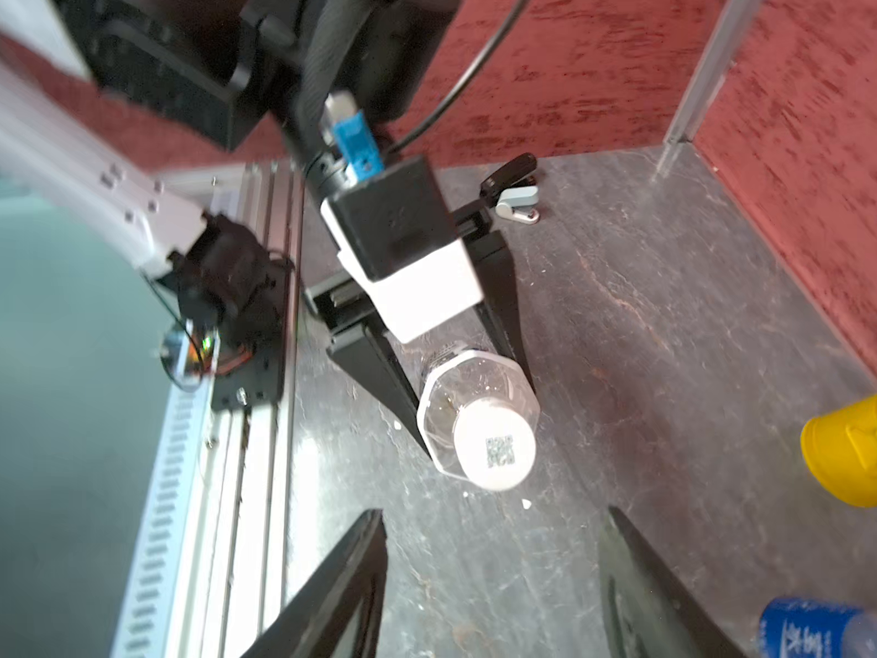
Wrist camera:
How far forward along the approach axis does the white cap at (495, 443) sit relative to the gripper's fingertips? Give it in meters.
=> 0.041 m.
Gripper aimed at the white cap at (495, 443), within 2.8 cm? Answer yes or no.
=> Yes.
